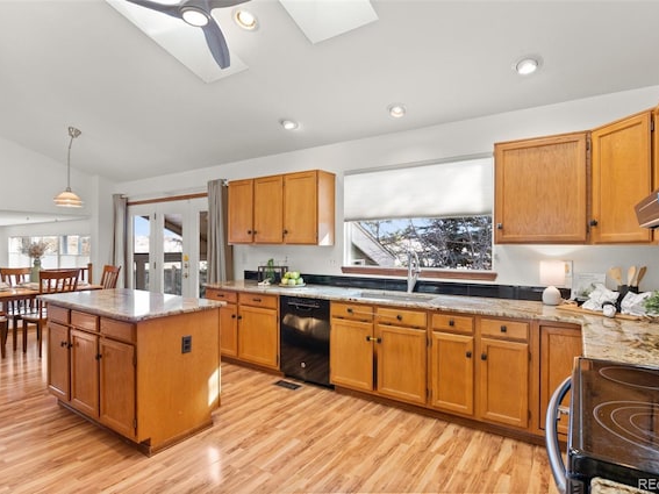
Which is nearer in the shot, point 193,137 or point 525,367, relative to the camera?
point 525,367

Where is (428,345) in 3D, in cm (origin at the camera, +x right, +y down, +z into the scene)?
(76, 76, 271)

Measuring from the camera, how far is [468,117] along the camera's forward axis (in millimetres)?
3185

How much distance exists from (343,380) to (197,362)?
4.22 ft

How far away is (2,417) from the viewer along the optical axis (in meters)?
2.82

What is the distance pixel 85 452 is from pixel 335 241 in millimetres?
2738

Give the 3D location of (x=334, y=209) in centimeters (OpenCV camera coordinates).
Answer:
(6, -42, 403)

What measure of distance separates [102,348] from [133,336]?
38 cm

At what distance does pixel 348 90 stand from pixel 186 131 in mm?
2274

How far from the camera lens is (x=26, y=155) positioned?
5.93 m

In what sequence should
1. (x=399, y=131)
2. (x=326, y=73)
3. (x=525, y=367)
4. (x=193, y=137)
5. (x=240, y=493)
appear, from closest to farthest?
(x=240, y=493) → (x=525, y=367) → (x=326, y=73) → (x=399, y=131) → (x=193, y=137)

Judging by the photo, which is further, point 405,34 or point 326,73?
point 326,73

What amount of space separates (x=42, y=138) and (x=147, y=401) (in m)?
5.14

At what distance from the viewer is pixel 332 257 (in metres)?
4.08

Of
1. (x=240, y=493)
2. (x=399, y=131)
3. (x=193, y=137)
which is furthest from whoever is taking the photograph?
(x=193, y=137)

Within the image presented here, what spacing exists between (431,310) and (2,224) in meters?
11.5

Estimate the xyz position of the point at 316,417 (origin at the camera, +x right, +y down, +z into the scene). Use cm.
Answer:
(-10, 134, 279)

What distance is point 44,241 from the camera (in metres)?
8.49

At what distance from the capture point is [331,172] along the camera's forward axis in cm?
404

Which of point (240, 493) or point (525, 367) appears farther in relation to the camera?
point (525, 367)

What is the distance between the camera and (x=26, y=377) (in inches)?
144

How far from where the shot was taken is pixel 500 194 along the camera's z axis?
272cm

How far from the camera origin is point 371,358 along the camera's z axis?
9.84 ft
